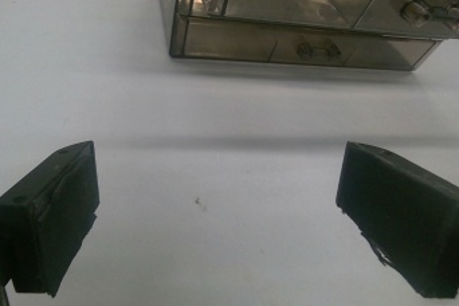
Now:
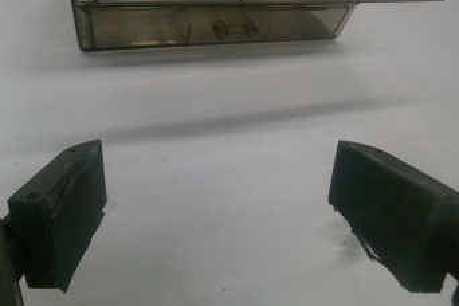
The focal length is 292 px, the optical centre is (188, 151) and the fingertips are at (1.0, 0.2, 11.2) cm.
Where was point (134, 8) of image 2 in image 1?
[227, 22]
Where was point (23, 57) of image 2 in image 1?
[116, 56]
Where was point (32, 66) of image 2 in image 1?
[124, 66]
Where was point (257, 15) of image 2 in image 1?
[339, 40]
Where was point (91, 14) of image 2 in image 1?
[189, 23]
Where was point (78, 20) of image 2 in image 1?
[175, 28]
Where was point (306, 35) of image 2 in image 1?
[385, 65]
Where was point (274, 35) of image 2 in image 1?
[353, 61]
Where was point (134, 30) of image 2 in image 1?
[222, 42]
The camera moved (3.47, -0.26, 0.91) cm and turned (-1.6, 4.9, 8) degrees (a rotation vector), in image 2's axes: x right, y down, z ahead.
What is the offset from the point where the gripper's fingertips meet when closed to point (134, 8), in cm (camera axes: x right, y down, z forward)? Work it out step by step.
Same point in image 1: (227, 22)
Lens distortion: small
With the camera's turn undone = (227, 22) rotated by (1.6, -4.9, -8) degrees = (183, 10)
Disparity in x = 183 − 134 = 49 px
Pixels from centre = 183 − 188 = -5 px
Depth = (focal length × move right − pixels from centre × move ahead) ÷ disparity = (292 × 3.47 − (-5) × 0.91) ÷ 49 = (1013.24 − (-4.55)) ÷ 49 = 1017.79 ÷ 49 = 20.8 cm
Right of the camera = (x − centre x) × depth ÷ focal length = (134 − 188) × 20.8 ÷ 292 = -3.8 cm
Down from the camera = (y − centre y) × depth ÷ focal length = (8 − 151) × 20.8 ÷ 292 = -10.2 cm
From the fingertips = (right, down, depth) − fingertips = (-3.8, -10.2, 20.8) − (1.0, 0.2, 11.2) = (-4.8, -10.4, 9.6) cm
If I closed now, would that point be between the fingertips? no
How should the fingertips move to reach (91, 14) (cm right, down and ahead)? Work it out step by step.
Same point in image 1: (189, 23)
Lens distortion: small
With the camera's turn undone = (189, 23) rotated by (1.6, -4.9, -8) degrees = (145, 15)
Disparity in x = 145 − 91 = 54 px
Pixels from centre = 145 − 188 = -43 px
Depth = (focal length × move right − pixels from centre × move ahead) ÷ disparity = (292 × 3.47 − (-43) × 0.91) ÷ 54 = (1013.24 − (-39.13)) ÷ 54 = 1052.37 ÷ 54 = 19.5 cm
Right of the camera = (x − centre x) × depth ÷ focal length = (91 − 188) × 19.5 ÷ 292 = -6.5 cm
Down from the camera = (y − centre y) × depth ÷ focal length = (14 − 151) × 19.5 ÷ 292 = -9.1 cm
From the fingertips = (right, down, depth) − fingertips = (-6.5, -9.1, 19.5) − (1.0, 0.2, 11.2) = (-7.5, -9.3, 8.3) cm
If I closed now, would that point be between the fingertips? no
